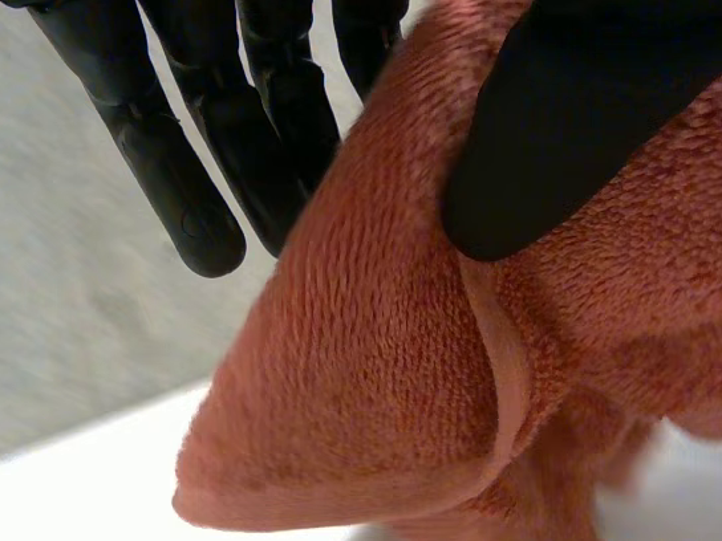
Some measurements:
[request] How much farther off is point (81, 424) than point (45, 507) (inches)? No need to be exact.
[reply] Depth difference is 6 inches.
[request] Q: distance between point (9, 16) and point (81, 424) (inches)? No need to be exact.
[reply] 15 inches
[request] Say the depth of point (9, 16). Report lengths in inches. No need to be exact.
[reply] Roughly 19 inches.
